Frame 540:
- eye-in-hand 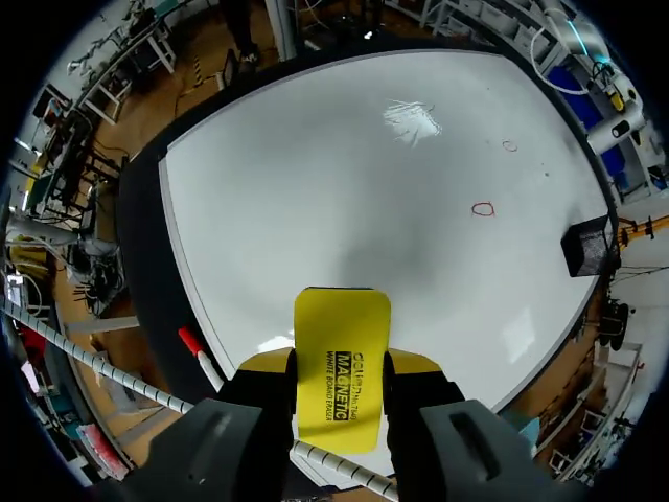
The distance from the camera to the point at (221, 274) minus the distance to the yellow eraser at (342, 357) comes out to one hundred twenty-four millimetres.
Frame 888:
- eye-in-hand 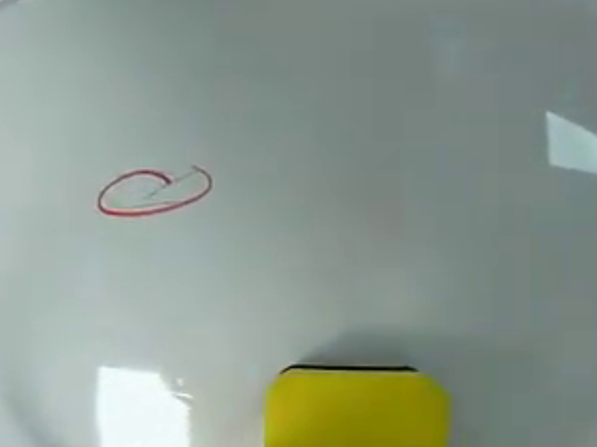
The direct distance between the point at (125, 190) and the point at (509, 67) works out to one hundred fifty-eight millimetres.
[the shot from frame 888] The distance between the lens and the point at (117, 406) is one hundred thirty-two millimetres.
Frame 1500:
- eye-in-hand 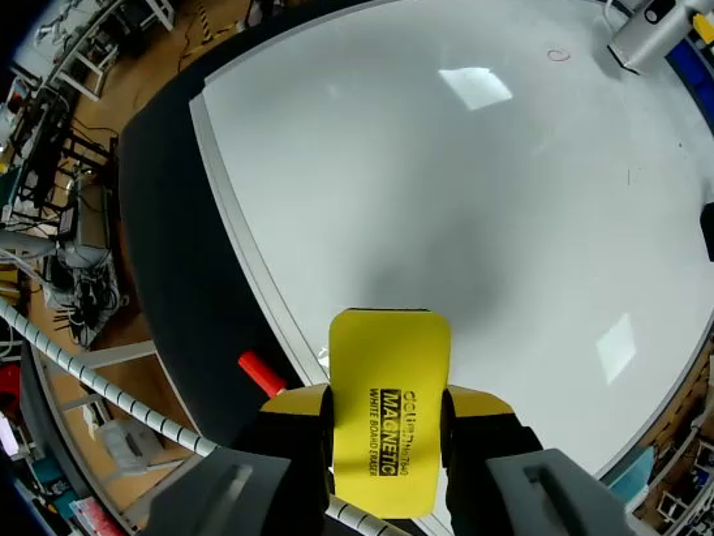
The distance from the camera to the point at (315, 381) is one hundred seventy-eight millimetres.
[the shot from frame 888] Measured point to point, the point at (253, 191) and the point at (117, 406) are ninety-two millimetres apart.
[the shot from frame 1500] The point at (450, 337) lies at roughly ninety-seven millimetres from the camera.
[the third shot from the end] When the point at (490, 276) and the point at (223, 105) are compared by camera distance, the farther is the point at (223, 105).
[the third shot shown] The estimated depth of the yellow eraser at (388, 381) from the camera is ninety-six millimetres.
